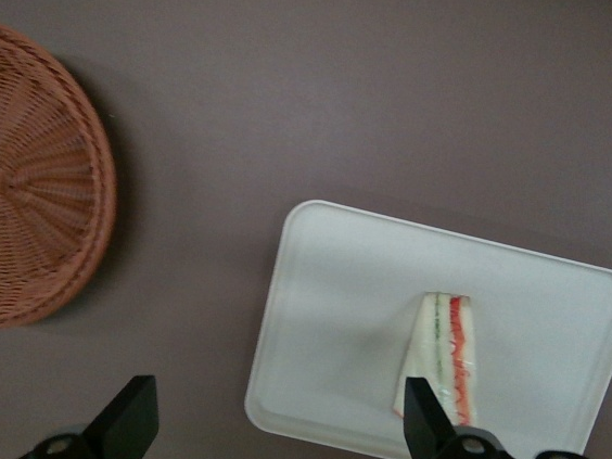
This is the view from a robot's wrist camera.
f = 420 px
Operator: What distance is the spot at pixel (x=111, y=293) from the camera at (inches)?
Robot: 18
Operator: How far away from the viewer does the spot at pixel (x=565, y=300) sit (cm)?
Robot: 43
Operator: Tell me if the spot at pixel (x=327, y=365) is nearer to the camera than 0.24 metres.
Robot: no
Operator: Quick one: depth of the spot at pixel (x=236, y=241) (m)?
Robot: 0.44
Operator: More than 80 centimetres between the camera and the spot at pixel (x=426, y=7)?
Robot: no
